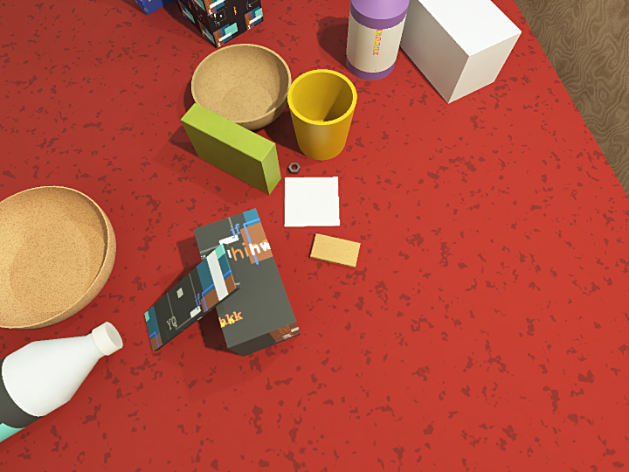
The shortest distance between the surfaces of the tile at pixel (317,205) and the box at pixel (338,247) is 0.01 meters.
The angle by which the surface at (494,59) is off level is 90°.
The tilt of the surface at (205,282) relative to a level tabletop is 44°.
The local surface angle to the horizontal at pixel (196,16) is 90°.
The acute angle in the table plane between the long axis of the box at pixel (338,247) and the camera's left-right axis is 14°.
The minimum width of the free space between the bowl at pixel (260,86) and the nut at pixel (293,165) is 0.06 meters.
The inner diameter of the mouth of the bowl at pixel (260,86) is 0.12 meters.
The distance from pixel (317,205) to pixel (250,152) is 0.11 meters.
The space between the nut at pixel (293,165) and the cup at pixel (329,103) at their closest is 0.02 meters.
